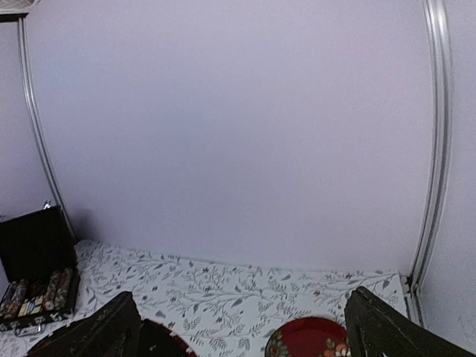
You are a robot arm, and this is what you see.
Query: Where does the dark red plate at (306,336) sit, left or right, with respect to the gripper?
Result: right
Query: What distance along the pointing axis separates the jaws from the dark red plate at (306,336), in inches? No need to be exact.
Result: 7 in
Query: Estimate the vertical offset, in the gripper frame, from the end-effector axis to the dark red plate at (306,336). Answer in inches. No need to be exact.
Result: 14 in down
